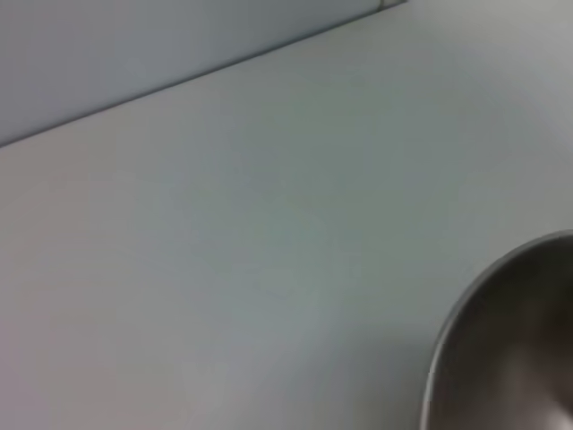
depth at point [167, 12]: 309mm
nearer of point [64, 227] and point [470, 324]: point [470, 324]
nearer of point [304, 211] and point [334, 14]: point [304, 211]
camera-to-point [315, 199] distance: 325mm
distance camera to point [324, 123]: 361mm
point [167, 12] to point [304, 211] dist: 136mm
